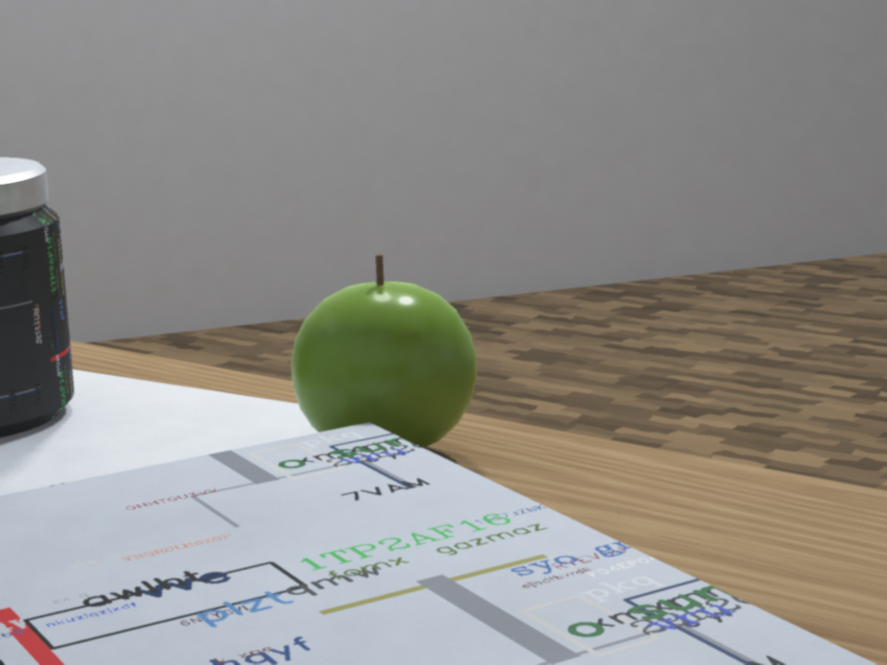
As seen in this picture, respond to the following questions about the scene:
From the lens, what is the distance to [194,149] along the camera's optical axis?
3410mm

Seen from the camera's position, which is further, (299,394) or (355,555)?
(299,394)

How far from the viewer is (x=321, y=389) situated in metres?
0.574

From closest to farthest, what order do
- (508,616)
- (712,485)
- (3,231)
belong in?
(508,616)
(712,485)
(3,231)

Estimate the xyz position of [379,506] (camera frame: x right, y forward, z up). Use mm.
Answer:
(-18, 477, -48)

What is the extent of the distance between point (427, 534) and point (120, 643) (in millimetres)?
95

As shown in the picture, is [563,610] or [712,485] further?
[712,485]

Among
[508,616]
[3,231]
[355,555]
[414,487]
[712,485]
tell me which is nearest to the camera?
[508,616]

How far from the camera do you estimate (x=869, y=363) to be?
120.43 inches

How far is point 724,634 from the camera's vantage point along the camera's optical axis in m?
0.386

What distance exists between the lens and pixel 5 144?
328.4 cm

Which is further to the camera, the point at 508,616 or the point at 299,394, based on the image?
the point at 299,394

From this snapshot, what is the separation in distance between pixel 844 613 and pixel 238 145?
3057 mm

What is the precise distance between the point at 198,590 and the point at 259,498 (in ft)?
0.225

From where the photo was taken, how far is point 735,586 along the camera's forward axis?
1.573 feet

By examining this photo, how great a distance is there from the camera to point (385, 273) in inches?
141.82

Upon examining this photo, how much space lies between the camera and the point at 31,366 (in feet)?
2.077

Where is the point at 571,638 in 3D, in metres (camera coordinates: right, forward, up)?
(0.029, 0.386, -0.068)

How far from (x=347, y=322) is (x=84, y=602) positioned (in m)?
0.179

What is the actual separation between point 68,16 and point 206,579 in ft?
9.819

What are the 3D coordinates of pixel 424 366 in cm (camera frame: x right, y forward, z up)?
(-0.6, 56.9, -1.1)

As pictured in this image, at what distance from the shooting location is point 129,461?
0.602m

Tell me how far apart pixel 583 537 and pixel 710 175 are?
3434mm
